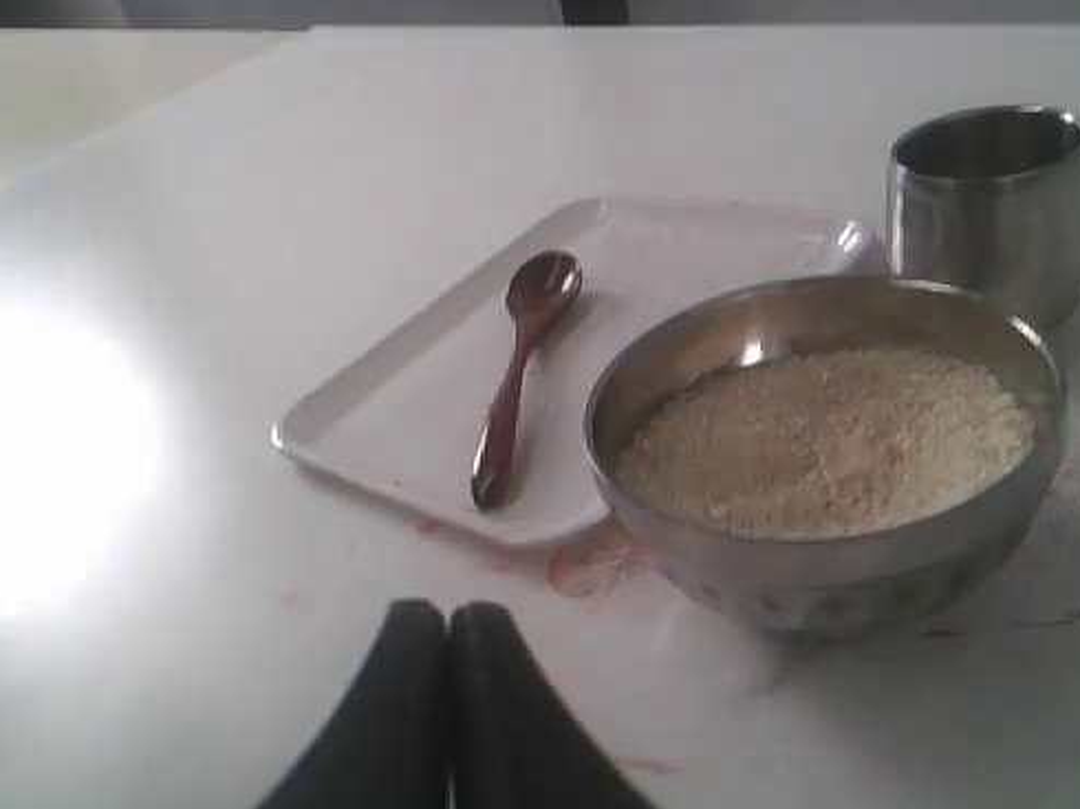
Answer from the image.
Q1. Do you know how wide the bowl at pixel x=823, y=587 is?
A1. approx. 5.2 inches

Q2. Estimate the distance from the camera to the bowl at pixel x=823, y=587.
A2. approx. 11.8 inches

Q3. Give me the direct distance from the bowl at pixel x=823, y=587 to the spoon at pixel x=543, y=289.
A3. approx. 11.4 inches

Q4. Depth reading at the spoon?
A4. approx. 22.2 inches

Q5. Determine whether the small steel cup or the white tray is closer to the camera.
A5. the small steel cup

